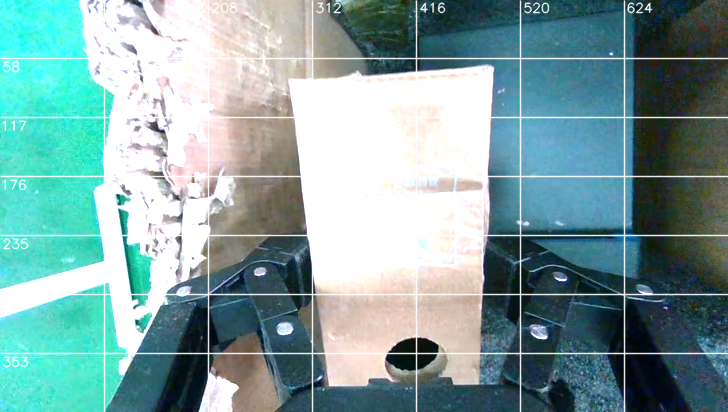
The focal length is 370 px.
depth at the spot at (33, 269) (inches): 15.0
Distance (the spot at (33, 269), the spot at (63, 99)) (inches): 7.1
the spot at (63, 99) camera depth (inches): 13.2
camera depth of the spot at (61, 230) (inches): 14.5
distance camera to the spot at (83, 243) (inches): 14.5
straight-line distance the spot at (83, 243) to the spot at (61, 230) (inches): 1.0
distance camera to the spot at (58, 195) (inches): 14.2
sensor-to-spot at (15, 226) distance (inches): 14.8
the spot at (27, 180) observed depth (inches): 14.3
